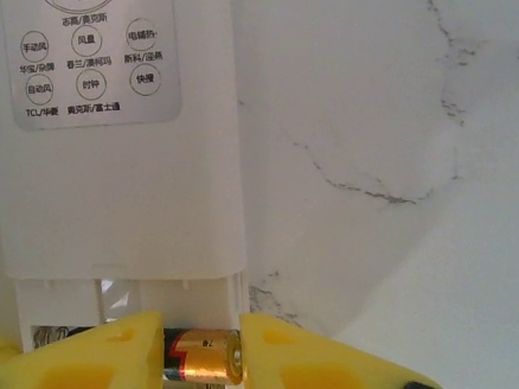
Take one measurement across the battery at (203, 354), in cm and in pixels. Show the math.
Physical size ≈ 1.0 cm
Opposite edges: (203, 329), (203, 383)
Size in the image = 383 - 329 = 54 px
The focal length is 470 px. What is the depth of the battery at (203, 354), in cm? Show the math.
Distance from the camera = focal length · physical size / size in the image = 470 · 1.0 / 54 = 8.7 cm
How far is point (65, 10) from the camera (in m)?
0.091
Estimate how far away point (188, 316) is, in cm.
9.8
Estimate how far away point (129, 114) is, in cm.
9.2
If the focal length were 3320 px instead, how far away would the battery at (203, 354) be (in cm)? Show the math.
Distance from the camera = focal length · physical size / size in the image = 3320 · 1.0 / 54 = 61.5 cm
